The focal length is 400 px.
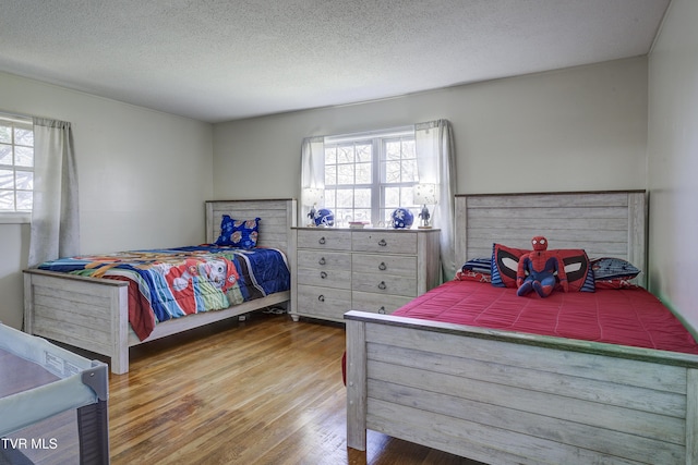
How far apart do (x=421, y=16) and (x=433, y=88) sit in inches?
56.5

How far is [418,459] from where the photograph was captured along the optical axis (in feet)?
5.89

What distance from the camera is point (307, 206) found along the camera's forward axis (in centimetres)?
452

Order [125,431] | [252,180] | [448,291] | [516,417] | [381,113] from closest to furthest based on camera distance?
[516,417], [125,431], [448,291], [381,113], [252,180]

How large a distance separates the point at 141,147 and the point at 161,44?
200 centimetres

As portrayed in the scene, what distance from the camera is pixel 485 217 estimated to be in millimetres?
3516

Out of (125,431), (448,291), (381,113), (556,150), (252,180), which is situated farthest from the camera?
(252,180)

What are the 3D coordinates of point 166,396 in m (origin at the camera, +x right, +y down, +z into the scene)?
(-1.09, 0.98, 2.41)

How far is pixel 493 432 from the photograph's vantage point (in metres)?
1.55

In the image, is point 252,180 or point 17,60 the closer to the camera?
point 17,60

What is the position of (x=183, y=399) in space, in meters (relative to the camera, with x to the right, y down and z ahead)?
(-0.97, 0.98, 2.38)

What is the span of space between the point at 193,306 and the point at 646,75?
3.95 metres

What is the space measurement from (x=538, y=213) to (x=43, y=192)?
4247 mm

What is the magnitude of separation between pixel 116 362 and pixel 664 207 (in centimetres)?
367

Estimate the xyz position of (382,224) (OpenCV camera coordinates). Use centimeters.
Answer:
(35, -8, 423)

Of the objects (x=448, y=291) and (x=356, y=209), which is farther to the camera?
(x=356, y=209)

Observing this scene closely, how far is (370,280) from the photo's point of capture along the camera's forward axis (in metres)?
3.73

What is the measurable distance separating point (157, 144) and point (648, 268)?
15.9 feet

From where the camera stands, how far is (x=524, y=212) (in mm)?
3363

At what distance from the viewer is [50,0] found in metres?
2.21

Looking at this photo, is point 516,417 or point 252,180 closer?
point 516,417

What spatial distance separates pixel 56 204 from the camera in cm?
362

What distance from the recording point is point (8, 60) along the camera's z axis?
10.2 ft
